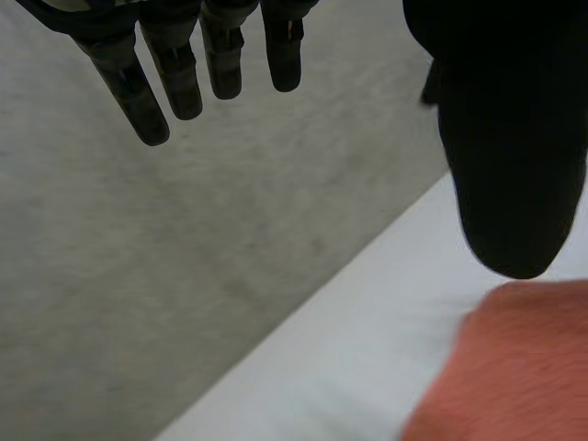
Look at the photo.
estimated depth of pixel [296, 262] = 70 centimeters
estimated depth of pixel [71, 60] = 58 centimeters
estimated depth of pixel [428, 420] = 28 centimeters
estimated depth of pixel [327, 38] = 79 centimeters
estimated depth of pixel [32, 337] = 52 centimeters
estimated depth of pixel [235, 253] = 66 centimeters
